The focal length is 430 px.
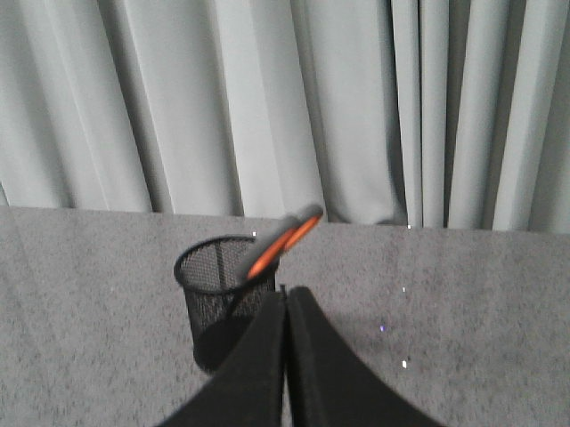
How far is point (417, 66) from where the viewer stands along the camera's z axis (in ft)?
1.802

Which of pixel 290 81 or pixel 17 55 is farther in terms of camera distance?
pixel 17 55

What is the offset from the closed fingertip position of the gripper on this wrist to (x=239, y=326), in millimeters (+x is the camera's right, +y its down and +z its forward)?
(-41, 67, 238)

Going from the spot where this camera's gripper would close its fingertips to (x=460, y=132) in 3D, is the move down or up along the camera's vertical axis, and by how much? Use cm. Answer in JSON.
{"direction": "up", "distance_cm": 12.3}

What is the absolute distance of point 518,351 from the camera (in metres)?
0.385

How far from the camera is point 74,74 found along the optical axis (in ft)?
2.017

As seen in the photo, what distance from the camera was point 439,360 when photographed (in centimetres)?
38.1

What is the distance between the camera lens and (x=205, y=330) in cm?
36.1

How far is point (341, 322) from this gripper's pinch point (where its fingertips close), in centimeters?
33.3

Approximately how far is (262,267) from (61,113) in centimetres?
55.6

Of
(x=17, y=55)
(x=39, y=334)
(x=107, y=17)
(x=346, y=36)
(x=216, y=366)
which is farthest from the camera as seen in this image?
(x=17, y=55)

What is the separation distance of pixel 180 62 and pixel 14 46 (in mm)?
273

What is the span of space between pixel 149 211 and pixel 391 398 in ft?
2.278

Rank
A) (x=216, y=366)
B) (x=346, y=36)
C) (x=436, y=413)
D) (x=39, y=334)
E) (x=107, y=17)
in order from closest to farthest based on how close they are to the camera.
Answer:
1. (x=436, y=413)
2. (x=216, y=366)
3. (x=39, y=334)
4. (x=346, y=36)
5. (x=107, y=17)

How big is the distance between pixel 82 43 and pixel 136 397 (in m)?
0.473

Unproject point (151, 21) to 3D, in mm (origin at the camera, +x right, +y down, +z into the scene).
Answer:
(-178, -239, 574)

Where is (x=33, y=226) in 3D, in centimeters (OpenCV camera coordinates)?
(-39.2, 3.4, 67.6)

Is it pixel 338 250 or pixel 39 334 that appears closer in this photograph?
pixel 39 334

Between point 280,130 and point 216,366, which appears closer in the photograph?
point 216,366

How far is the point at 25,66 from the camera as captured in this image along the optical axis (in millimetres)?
674

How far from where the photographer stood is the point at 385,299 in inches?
18.19

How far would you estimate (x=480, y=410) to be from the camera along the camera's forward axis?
1.096ft

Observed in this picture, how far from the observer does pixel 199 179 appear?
2.189 ft

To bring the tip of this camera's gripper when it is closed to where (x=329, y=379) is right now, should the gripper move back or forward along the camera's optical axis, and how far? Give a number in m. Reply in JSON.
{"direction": "back", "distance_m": 0.045}

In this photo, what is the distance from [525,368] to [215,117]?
48.7 cm

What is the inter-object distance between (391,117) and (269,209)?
22.0 cm

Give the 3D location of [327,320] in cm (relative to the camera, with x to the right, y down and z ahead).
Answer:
(0.8, 2.5, 9.3)
